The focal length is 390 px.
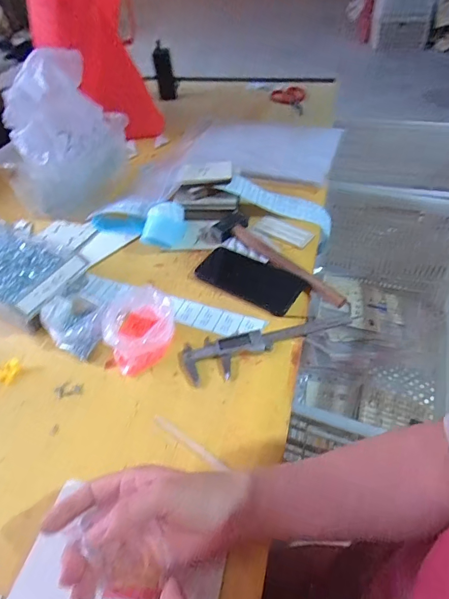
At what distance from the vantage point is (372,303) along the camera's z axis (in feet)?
3.306

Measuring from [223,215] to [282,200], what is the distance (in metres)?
0.114

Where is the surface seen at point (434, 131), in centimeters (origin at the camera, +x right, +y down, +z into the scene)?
(67.4, -53.8, 118.0)

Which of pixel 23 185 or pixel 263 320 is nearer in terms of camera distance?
pixel 263 320

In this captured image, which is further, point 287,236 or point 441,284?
point 441,284

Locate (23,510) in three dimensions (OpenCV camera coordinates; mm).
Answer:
(-198, 209, 402)

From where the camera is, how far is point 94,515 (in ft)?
1.119

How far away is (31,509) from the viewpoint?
15.76 inches

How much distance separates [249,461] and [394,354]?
2.008 feet

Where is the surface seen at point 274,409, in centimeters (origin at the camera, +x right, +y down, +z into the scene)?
(5.9, 13.0, 45.6)

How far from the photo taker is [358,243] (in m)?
1.057

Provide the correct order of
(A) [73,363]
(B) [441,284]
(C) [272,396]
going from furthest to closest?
1. (B) [441,284]
2. (A) [73,363]
3. (C) [272,396]

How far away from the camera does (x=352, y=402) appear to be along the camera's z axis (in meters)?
0.869

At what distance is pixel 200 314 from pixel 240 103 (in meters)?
0.903

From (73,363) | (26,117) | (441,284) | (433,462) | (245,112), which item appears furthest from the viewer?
(245,112)

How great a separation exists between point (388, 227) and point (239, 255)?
1.839 ft

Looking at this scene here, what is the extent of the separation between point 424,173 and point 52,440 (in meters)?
1.365

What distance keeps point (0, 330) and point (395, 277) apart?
0.942 meters

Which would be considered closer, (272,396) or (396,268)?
(272,396)

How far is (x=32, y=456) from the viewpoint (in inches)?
17.43

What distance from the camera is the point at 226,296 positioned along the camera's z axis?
1.875 ft

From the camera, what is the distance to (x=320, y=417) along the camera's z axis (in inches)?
20.69

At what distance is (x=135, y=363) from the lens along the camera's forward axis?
499 mm
